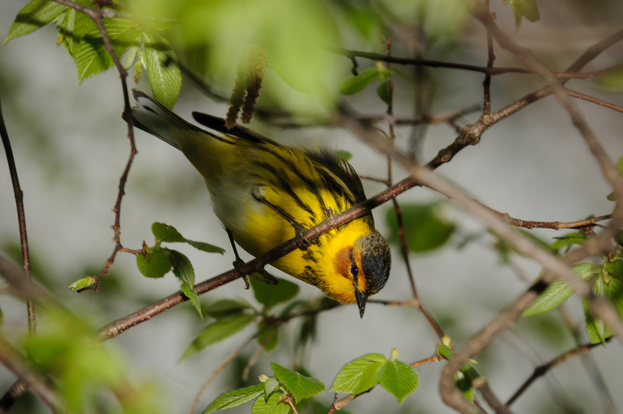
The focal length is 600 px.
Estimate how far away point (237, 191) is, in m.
0.223
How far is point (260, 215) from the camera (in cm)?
21.6
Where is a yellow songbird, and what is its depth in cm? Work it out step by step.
Location: (280, 199)
Endpoints: (132, 90), (386, 281)
Apparent size = √((386 - 132)² + (281 - 90)²) = 318 px
Real size ≈ 11.8 cm
Distance from the camera = focal length × real size / apparent size = 600 × 11.8 / 318 = 22.3 cm
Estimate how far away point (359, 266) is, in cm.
21.7
